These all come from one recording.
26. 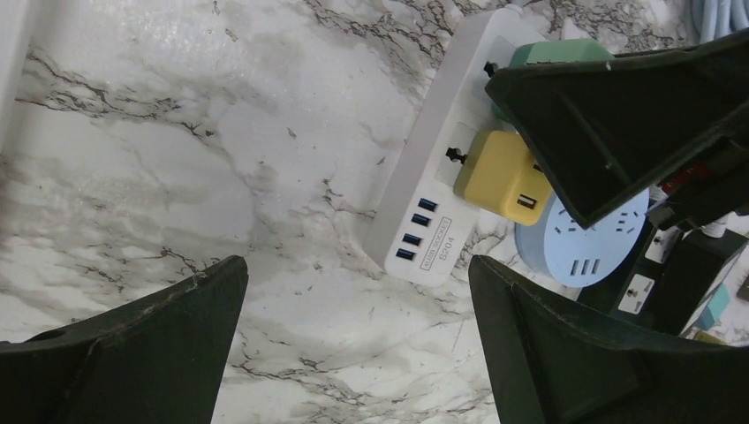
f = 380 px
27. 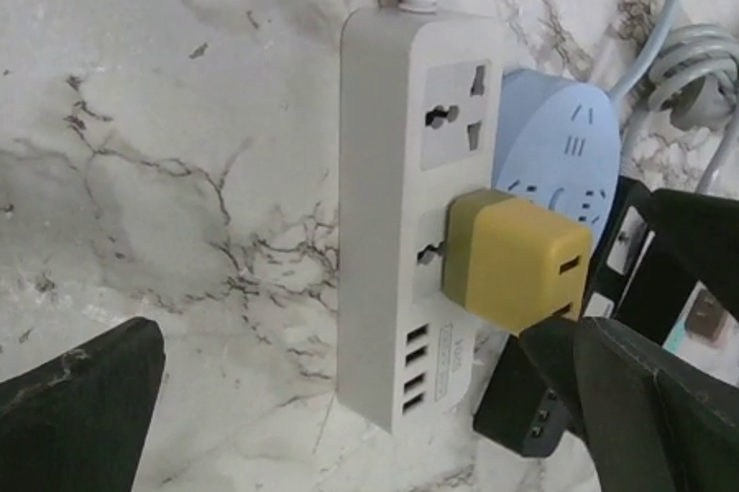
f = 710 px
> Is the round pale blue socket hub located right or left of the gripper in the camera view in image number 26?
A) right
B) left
A
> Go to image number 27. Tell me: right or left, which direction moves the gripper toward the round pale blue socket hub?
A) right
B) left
A
